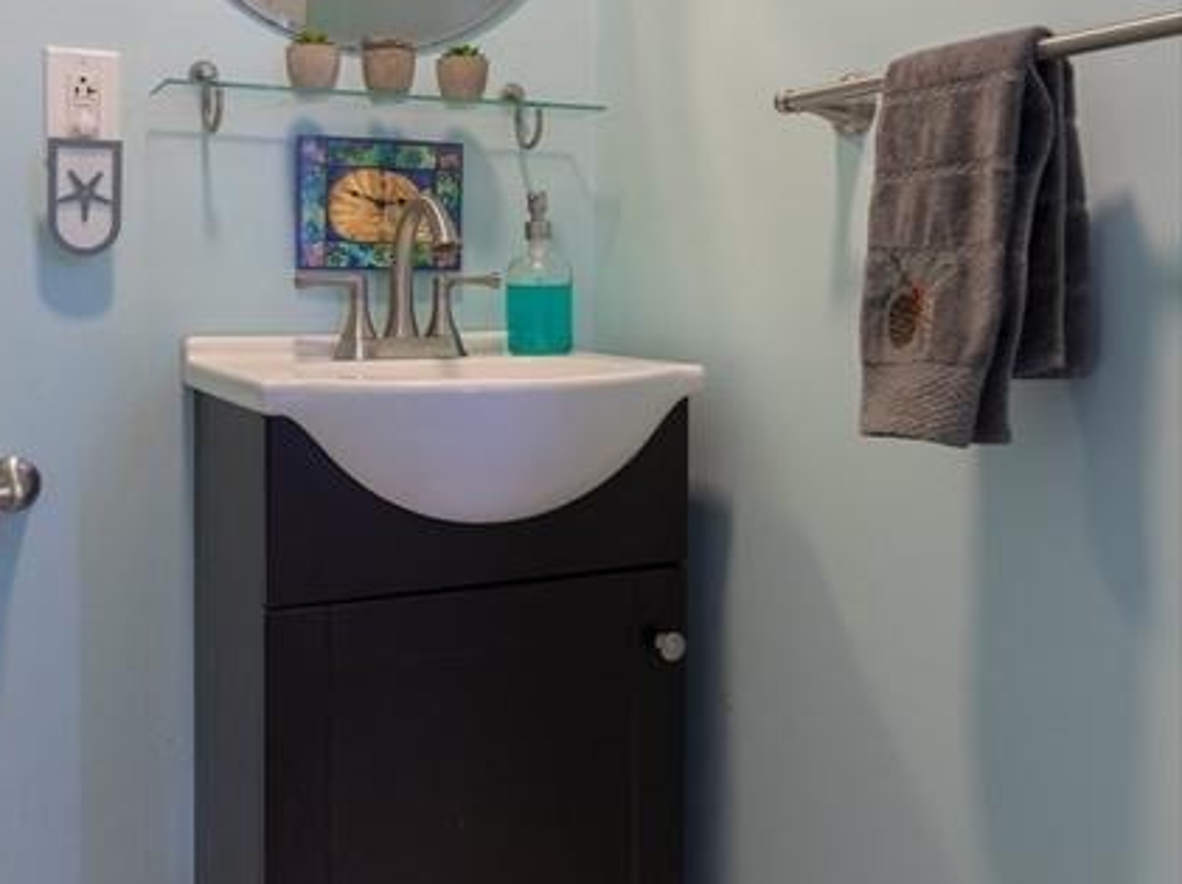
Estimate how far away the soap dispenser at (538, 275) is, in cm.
156.0
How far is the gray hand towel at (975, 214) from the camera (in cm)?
90.5
